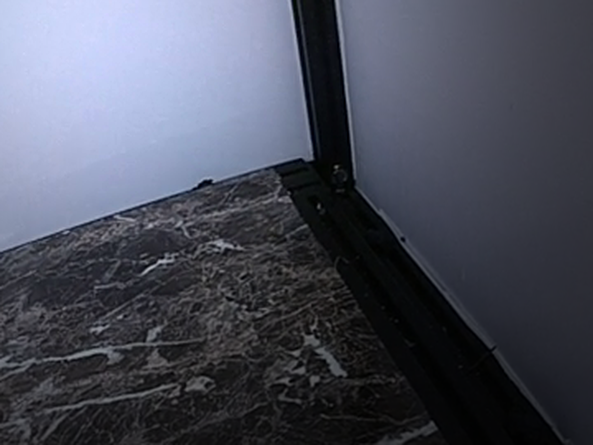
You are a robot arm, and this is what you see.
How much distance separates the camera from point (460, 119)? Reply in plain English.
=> 31.3 centimeters or so.
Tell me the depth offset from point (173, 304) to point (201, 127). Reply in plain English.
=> Point (201, 127) sits 13.4 centimeters further back.
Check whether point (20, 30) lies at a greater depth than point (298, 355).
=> Yes.
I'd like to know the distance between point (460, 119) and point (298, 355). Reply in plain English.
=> My estimate is 16.3 centimeters.
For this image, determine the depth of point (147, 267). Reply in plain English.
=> The camera is 39.8 centimeters from point (147, 267).
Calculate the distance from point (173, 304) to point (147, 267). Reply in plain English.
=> Estimated: 5.0 centimeters.
